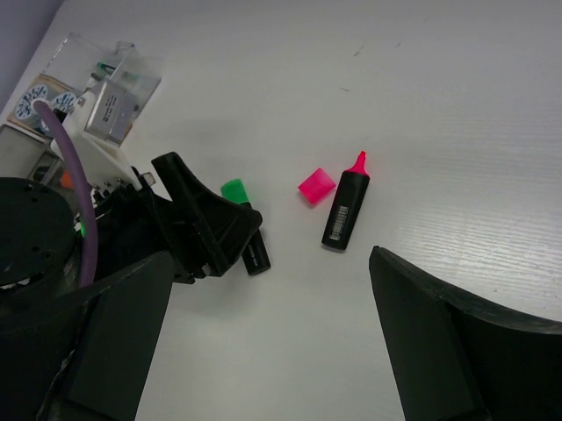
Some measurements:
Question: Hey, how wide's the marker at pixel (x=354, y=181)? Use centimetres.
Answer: 2.5 centimetres.

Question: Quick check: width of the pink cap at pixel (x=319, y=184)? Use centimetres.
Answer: 3.1 centimetres.

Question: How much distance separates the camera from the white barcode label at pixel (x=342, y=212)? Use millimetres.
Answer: 319 millimetres.

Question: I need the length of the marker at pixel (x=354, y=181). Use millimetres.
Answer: 98 millimetres.

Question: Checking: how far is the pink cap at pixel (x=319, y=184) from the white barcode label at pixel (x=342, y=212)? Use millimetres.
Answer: 40 millimetres.

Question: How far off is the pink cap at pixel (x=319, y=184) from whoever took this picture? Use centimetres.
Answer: 34.0 centimetres.

